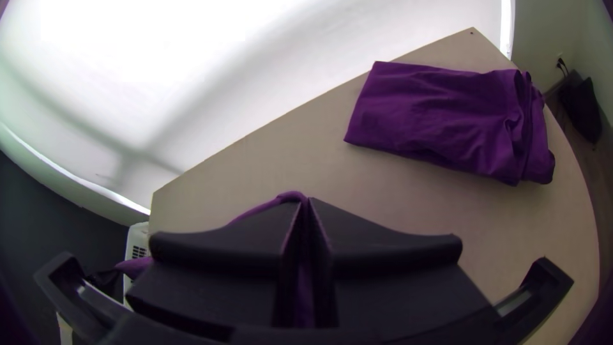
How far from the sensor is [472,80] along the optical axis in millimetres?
233

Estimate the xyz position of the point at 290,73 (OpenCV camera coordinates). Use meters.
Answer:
(-0.040, -0.178, 0.515)

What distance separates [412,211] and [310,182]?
0.183m

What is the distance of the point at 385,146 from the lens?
0.314 metres

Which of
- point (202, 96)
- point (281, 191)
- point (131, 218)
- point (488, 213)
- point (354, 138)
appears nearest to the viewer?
point (488, 213)

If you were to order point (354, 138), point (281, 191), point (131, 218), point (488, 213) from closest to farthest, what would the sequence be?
point (488, 213)
point (354, 138)
point (281, 191)
point (131, 218)

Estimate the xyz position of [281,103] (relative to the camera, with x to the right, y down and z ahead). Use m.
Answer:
(-0.069, -0.119, 0.590)

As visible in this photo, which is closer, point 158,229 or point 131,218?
point 158,229

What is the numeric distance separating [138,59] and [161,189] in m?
0.541

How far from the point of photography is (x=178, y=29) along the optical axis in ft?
1.181

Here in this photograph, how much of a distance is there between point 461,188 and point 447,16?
447 mm

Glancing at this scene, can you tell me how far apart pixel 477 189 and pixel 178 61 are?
2.048 feet

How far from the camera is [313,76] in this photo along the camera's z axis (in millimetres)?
532

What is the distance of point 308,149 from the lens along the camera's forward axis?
0.418 m

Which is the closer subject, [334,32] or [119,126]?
[334,32]

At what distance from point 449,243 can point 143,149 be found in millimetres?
874

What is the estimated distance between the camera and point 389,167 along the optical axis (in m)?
0.316

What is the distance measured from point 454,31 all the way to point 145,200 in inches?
60.68

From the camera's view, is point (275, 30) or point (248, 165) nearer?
point (275, 30)

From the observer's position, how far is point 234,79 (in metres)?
0.503

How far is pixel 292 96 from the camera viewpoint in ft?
1.893

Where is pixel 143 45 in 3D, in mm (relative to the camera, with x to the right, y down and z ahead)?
(-374, -233, 359)

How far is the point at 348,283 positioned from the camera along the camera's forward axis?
0.037 metres
